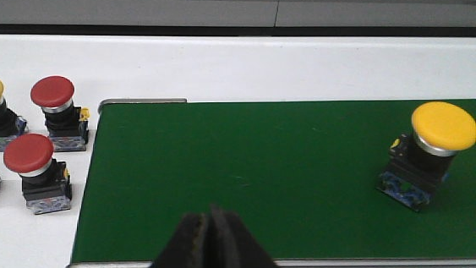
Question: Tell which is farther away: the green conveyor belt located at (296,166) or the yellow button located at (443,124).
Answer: The green conveyor belt.

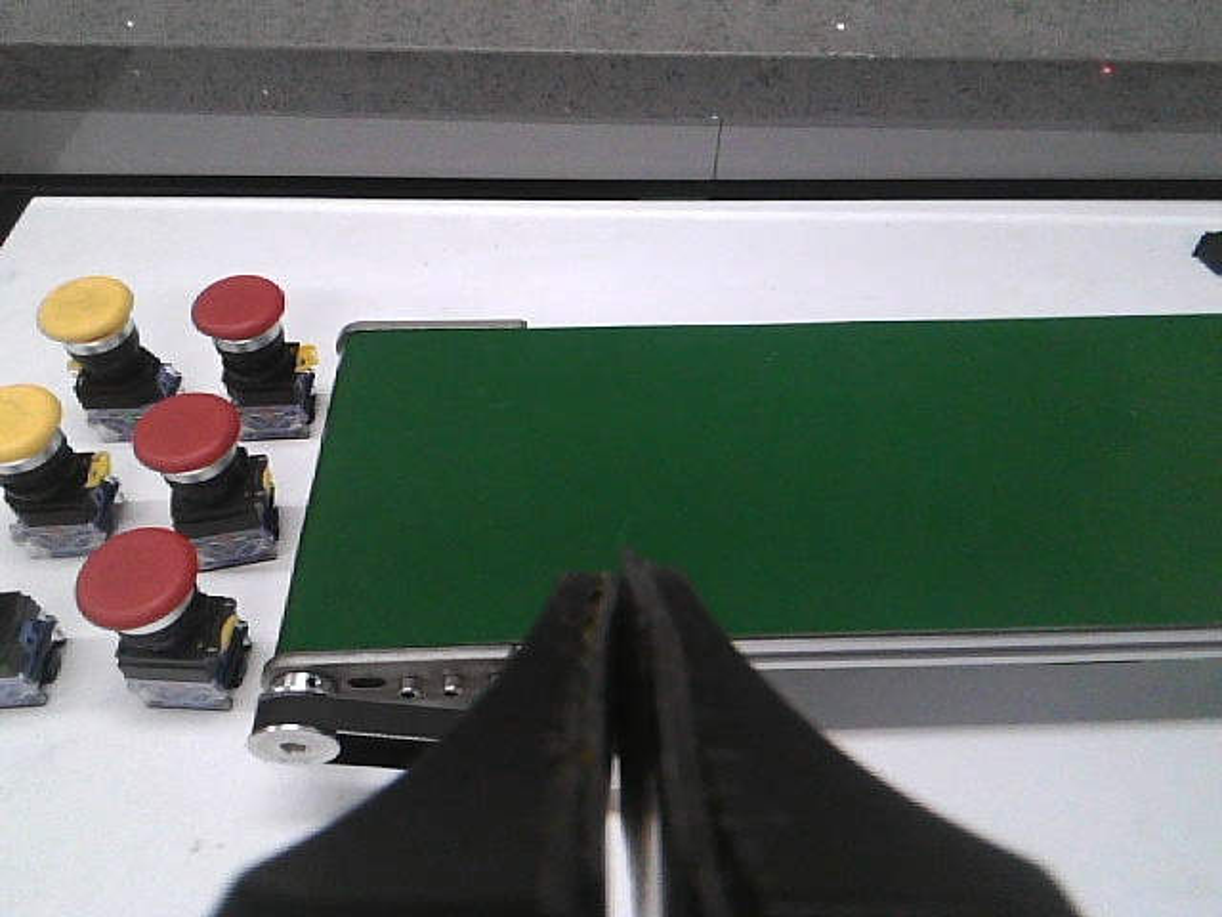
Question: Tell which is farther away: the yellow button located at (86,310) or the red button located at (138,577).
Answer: The yellow button.

